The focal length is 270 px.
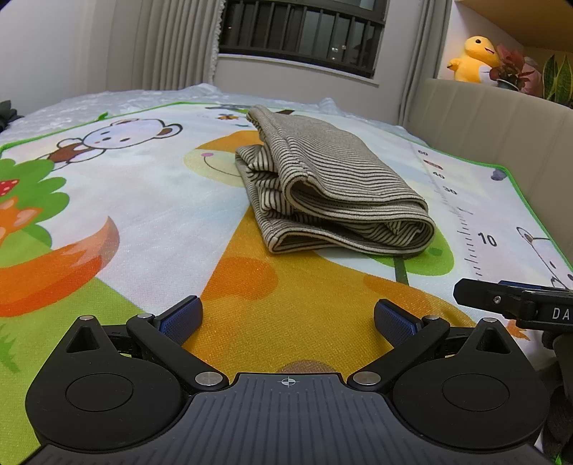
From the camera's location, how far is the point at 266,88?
1.884 meters

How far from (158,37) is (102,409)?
243.6 cm

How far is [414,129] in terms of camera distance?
1.147 meters

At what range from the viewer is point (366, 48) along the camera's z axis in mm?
1740

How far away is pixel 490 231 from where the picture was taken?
1.019ft

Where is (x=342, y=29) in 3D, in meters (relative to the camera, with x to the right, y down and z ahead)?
(0.470, -1.722, 1.680)

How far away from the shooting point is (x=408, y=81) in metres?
1.655

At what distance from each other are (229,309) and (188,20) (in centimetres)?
229.4

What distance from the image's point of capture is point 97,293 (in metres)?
0.134

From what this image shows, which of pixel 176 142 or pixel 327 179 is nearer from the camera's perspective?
pixel 327 179

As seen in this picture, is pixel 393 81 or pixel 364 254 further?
pixel 393 81

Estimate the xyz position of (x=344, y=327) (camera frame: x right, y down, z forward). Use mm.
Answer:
(35, 55, 153)

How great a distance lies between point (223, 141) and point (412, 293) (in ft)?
1.158

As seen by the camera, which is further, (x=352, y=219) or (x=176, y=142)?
(x=176, y=142)

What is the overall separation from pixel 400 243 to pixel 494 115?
0.767m

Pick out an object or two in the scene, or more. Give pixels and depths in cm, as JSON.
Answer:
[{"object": "beige padded wall", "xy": [501, 135], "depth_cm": 55.3}, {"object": "yellow plush toy", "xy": [472, 57], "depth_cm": 82.3}, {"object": "cartoon play mat", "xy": [150, 214], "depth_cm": 21.5}]

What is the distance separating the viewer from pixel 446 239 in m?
0.271

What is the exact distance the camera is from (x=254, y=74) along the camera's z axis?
1835 mm
